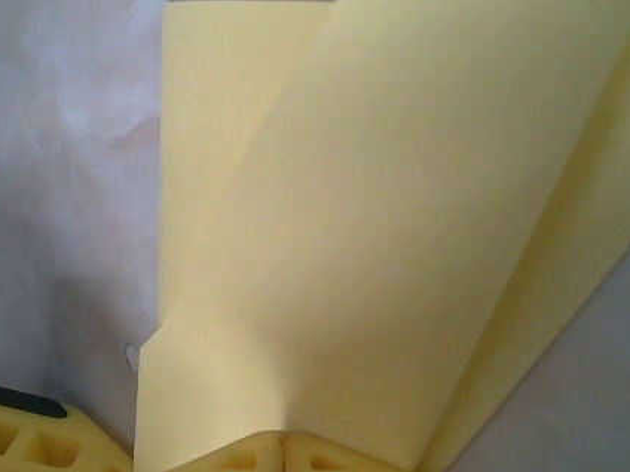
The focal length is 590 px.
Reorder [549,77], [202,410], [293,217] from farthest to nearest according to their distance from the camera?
[202,410] → [293,217] → [549,77]

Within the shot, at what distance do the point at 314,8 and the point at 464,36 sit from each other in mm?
21

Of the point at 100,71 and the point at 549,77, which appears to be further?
the point at 100,71

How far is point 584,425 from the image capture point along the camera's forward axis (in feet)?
0.212

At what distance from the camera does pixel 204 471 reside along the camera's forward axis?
76 millimetres

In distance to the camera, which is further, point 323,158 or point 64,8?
point 64,8

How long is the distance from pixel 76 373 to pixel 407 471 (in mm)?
89

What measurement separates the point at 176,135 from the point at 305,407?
0.049 metres

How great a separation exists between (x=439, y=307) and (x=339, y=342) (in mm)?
16

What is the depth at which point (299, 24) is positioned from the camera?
7.8 cm

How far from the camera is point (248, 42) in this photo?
8.4 centimetres

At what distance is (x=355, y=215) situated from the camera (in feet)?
0.252

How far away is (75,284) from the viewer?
128 millimetres

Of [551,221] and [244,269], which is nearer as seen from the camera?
[551,221]

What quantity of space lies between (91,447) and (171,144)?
6.9 centimetres

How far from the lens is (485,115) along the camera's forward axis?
0.065m

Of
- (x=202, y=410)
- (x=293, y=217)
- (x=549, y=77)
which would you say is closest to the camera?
(x=549, y=77)

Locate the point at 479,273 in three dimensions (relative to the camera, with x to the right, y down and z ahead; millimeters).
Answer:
(19, 4, 69)

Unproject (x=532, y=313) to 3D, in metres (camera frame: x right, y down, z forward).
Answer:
(0.024, 0.009, 0.066)

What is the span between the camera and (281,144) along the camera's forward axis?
8.2cm

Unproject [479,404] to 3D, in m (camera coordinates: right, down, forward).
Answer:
(0.020, 0.021, 0.072)

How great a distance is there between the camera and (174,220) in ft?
0.332

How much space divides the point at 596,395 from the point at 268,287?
4.6cm
